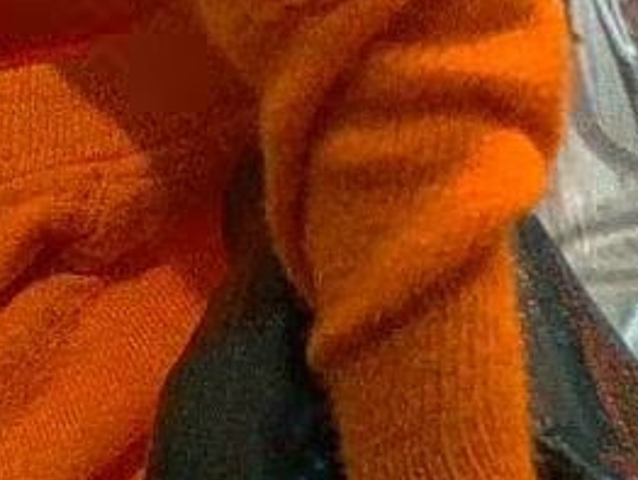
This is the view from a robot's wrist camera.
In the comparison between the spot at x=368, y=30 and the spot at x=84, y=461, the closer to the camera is the spot at x=368, y=30.
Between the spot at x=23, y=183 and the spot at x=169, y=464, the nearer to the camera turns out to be the spot at x=169, y=464.
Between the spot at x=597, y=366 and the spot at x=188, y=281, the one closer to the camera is the spot at x=597, y=366.
